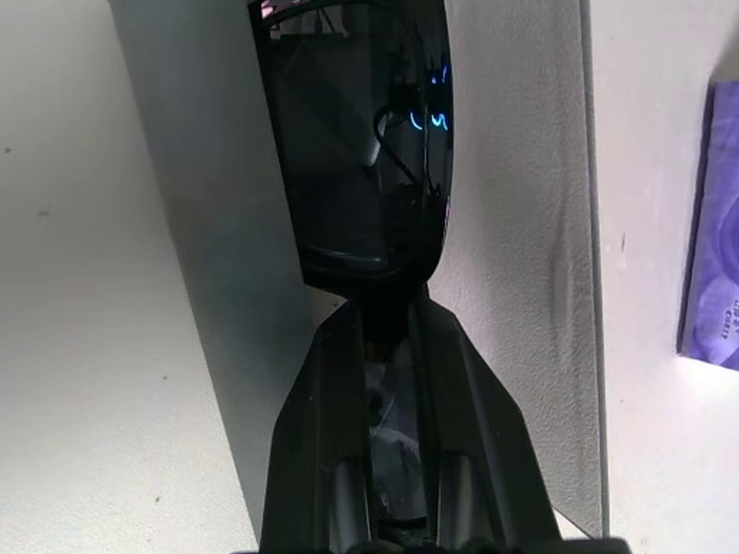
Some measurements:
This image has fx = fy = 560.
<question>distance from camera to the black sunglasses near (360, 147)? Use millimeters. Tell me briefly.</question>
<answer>The depth of the black sunglasses near (360, 147) is 119 millimeters.</answer>
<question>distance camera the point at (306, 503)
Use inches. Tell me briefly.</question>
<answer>Along the camera's viewing axis, the point at (306, 503) is 3.0 inches out.</answer>
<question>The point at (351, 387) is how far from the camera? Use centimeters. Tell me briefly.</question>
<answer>Seen from the camera, the point at (351, 387) lies at a depth of 9.8 centimeters.</answer>
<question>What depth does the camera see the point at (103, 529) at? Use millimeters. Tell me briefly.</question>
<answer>From where the picture was taken, the point at (103, 529) is about 138 millimeters away.</answer>
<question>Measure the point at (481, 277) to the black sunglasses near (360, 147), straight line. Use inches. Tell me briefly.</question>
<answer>The distance of the point at (481, 277) from the black sunglasses near (360, 147) is about 2.7 inches.</answer>
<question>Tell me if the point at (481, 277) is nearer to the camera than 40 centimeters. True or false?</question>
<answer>True</answer>
